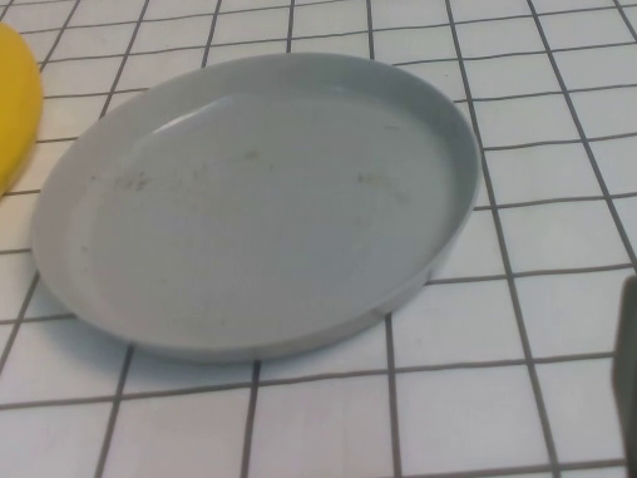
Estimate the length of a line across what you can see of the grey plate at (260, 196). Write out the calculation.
Actual size ≈ 18.4 cm
Edge pixels: (32, 248), (479, 169)
Apparent size = sqrt((479 - 32)^2 + (248 - 169)^2) = 454 px
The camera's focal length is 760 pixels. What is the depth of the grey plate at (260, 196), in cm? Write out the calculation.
Distance = focal length * actual size / apparent size = 760 * 18.4 / 454 = 30.8 cm
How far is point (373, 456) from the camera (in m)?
0.243
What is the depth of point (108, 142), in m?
0.360
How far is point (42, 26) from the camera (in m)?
0.486
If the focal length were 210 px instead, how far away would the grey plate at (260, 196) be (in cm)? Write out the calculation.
Distance = focal length * actual size / apparent size = 210 * 18.4 / 454 = 8.5 cm
